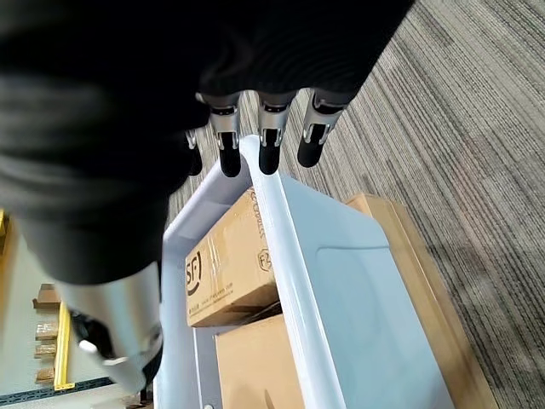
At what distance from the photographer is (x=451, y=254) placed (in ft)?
1.564

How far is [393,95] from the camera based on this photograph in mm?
586

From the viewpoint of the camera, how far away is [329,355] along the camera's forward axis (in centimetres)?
18.7

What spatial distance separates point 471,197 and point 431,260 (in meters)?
0.128

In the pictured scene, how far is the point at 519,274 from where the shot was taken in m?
0.409

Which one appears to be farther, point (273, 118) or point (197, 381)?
point (197, 381)

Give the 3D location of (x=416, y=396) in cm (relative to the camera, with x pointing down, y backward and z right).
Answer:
(18.7, -27.9, 16.4)

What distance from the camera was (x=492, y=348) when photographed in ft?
1.386

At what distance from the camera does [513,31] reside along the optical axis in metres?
0.442

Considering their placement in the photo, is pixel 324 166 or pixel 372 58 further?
pixel 324 166

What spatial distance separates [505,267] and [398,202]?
0.201 m

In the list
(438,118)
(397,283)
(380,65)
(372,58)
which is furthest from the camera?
(380,65)

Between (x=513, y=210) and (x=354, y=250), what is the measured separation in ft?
1.006

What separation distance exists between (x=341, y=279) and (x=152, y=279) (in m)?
0.244

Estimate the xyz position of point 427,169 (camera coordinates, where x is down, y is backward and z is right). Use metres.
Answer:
(-0.092, -0.520, 0.325)

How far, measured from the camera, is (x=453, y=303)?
0.466 m

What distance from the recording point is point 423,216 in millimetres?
515

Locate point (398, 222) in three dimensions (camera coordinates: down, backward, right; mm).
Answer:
(10, -472, 243)

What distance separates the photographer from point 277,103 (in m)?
0.118

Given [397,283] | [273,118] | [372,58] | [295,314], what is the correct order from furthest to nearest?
[397,283] → [295,314] → [273,118] → [372,58]

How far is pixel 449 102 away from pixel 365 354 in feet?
1.650

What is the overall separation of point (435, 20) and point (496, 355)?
2.055ft

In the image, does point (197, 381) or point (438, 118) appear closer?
point (197, 381)
